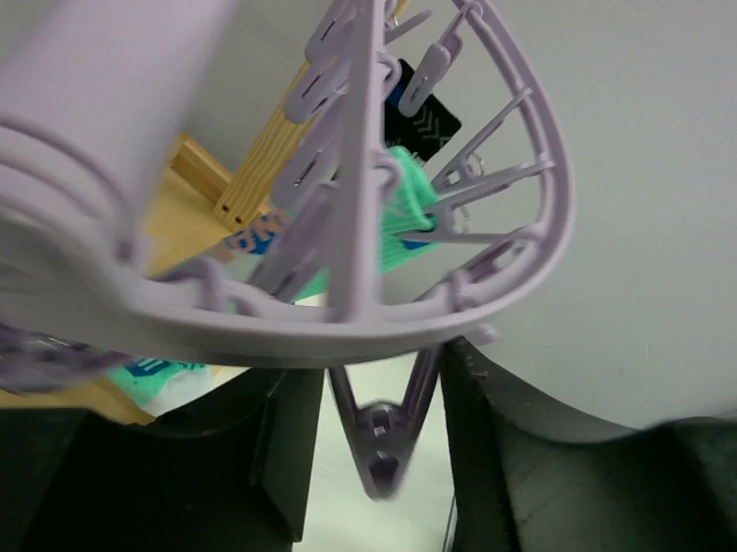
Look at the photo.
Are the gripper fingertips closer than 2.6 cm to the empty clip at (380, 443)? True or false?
False.
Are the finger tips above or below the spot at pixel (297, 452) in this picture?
Above.
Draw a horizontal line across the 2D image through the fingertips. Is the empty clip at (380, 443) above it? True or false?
False.
